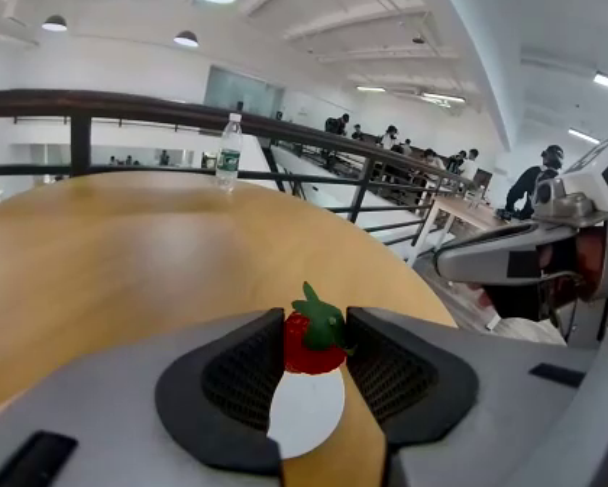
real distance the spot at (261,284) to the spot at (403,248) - 2.0 metres
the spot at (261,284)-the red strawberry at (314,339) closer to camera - the red strawberry at (314,339)
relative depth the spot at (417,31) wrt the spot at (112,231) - 2.1 metres
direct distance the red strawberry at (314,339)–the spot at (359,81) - 7.4 metres
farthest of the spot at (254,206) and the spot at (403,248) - the spot at (403,248)
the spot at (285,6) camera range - 3.2 metres
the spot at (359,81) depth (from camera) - 5.4 metres
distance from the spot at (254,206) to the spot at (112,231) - 0.4 metres
